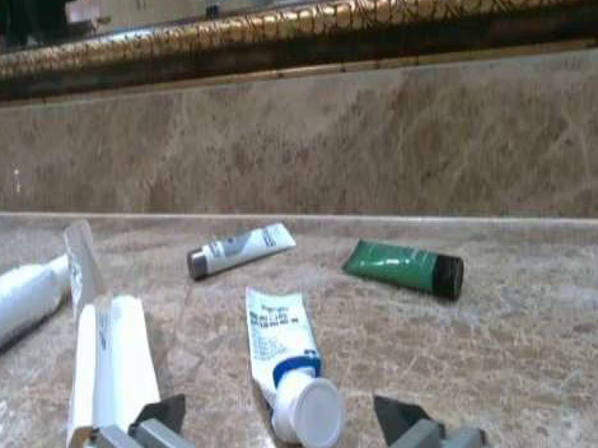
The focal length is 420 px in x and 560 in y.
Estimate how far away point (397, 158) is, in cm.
45.4
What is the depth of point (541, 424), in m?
0.231
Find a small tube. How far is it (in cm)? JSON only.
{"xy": [218, 256], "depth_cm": 41.0}
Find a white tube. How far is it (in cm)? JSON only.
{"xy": [304, 400], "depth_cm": 21.8}
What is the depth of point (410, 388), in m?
0.264
